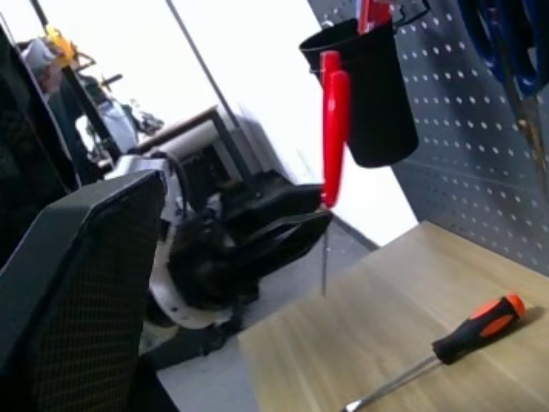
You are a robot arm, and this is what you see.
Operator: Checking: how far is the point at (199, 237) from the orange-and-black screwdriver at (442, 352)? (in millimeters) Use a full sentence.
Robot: In the real scene, the point at (199, 237) and the orange-and-black screwdriver at (442, 352) are separated by 251 mm, point to point.
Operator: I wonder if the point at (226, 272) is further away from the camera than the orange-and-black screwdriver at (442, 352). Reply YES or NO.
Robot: NO.
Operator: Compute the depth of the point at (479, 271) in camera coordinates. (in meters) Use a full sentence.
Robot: Looking through the camera, the point at (479, 271) is about 0.639 m away.
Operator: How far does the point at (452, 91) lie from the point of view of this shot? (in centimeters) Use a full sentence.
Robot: The point at (452, 91) lies at roughly 51.2 cm from the camera.
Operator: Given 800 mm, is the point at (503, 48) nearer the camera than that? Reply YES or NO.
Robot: YES.
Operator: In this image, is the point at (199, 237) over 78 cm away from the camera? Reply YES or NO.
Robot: NO.
